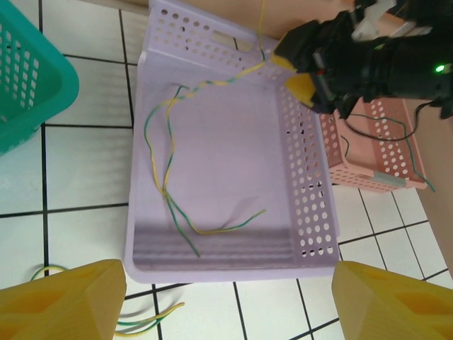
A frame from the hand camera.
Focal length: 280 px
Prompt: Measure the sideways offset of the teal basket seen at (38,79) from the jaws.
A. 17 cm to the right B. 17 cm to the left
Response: B.

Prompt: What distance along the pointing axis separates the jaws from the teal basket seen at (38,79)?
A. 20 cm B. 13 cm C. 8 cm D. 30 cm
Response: A.

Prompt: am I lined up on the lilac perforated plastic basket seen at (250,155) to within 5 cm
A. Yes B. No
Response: B.

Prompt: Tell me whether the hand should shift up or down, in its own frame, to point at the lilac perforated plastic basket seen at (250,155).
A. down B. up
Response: A.

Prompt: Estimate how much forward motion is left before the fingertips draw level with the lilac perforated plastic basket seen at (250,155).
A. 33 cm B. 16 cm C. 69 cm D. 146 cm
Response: A.

